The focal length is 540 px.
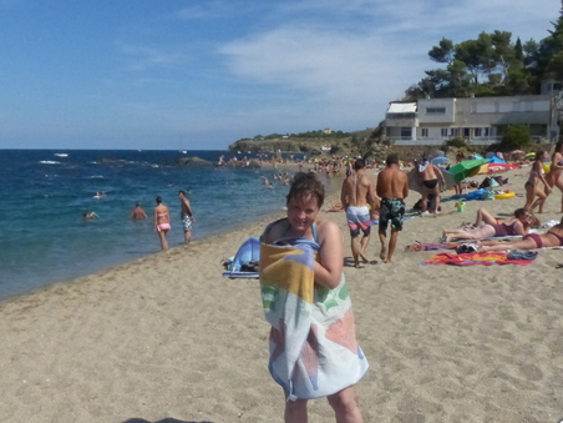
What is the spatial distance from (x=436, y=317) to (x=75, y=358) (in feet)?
11.7

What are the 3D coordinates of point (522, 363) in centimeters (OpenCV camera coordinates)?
(179, 113, 404)

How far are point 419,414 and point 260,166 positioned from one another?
59.5m

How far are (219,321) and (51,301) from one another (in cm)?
349

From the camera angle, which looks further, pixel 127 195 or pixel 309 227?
pixel 127 195

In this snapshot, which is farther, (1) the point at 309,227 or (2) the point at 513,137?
(2) the point at 513,137

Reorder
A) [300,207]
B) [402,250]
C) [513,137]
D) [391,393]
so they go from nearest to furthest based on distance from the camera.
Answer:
1. [300,207]
2. [391,393]
3. [402,250]
4. [513,137]

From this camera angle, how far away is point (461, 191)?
17492 mm

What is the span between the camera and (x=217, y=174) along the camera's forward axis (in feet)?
175

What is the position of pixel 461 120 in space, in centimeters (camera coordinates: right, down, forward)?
(1587, -801, 4792)

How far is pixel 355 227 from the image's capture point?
7782 mm

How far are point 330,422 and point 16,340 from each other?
13.9ft

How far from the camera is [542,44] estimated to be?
1977 inches

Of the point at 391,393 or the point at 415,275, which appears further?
the point at 415,275

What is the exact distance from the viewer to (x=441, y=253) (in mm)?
8231

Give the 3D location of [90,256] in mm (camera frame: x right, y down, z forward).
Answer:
(-4476, 1052, 12603)

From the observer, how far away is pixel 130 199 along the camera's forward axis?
28.3 metres

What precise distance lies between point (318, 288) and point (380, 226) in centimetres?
598

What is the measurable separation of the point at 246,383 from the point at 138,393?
835 millimetres

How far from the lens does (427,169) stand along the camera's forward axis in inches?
519

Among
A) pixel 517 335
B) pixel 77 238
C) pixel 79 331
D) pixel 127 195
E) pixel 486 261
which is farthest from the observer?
pixel 127 195

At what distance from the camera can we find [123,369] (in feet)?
15.6

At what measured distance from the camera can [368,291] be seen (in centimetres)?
665
